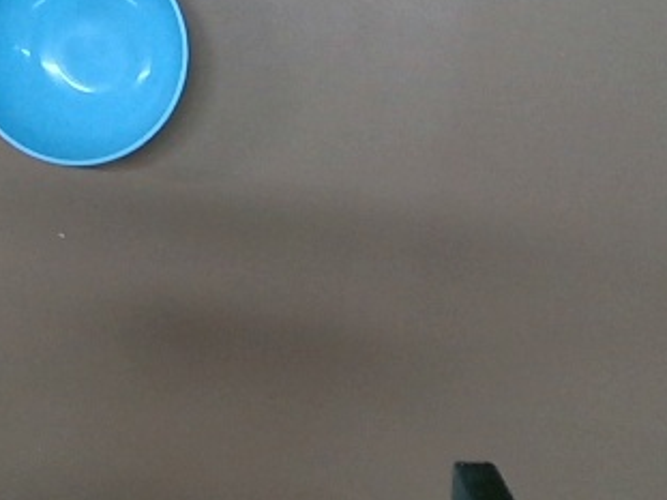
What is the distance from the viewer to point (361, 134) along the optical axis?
21.06 inches

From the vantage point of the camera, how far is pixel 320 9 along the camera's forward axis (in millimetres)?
515

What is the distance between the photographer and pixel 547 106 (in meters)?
0.536

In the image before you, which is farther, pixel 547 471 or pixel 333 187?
pixel 547 471

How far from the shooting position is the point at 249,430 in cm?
57.8

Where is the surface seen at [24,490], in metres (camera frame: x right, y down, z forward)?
(-0.217, 0.168, 0.583)

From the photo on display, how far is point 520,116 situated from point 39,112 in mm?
303

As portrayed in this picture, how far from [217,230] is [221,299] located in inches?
1.84

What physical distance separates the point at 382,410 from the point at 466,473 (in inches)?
17.24

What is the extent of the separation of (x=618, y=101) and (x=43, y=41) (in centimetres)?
36.5

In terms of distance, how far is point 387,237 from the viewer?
1.809ft

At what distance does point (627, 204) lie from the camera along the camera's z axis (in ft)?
1.815

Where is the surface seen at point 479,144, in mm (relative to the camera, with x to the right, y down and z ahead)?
(93, -68, 540)

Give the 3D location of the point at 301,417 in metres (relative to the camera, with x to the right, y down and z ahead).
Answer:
(-0.023, 0.112, 0.578)

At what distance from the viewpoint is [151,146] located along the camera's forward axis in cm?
53.1

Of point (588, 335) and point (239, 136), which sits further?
point (588, 335)

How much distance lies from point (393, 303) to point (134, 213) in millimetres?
182

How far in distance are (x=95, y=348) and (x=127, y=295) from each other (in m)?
0.044

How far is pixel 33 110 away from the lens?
1.618ft

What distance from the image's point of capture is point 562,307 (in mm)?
567

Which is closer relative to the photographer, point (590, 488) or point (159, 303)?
point (159, 303)
